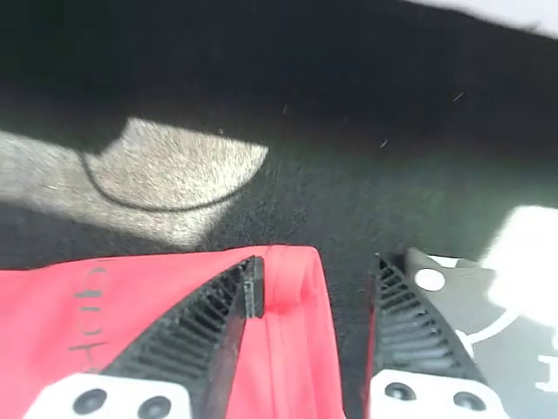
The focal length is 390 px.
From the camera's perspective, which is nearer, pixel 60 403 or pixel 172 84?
pixel 60 403

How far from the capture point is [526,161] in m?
0.23

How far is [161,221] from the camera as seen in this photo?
20.2 centimetres

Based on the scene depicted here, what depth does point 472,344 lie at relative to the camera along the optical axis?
188mm

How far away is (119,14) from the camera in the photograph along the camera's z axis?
0.21m

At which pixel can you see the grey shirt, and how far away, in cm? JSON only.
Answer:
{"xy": [462, 301], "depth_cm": 19.1}

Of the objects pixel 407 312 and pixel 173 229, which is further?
pixel 173 229

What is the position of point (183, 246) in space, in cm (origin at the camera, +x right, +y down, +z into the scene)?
(-5.4, 1.9, 20.1)

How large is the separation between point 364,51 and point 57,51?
0.17 m

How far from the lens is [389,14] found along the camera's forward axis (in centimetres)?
23.2

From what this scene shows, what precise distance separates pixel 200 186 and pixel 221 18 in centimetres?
9.6

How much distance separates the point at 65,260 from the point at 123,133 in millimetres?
70

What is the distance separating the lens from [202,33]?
0.716 ft

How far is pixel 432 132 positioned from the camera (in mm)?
224

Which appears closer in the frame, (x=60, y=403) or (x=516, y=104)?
(x=60, y=403)

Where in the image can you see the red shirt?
(132, 314)

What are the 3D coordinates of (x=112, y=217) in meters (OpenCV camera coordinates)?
(-0.089, 0.004, 0.200)

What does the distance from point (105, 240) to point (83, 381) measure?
0.439ft

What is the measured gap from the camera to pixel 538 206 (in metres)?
0.22
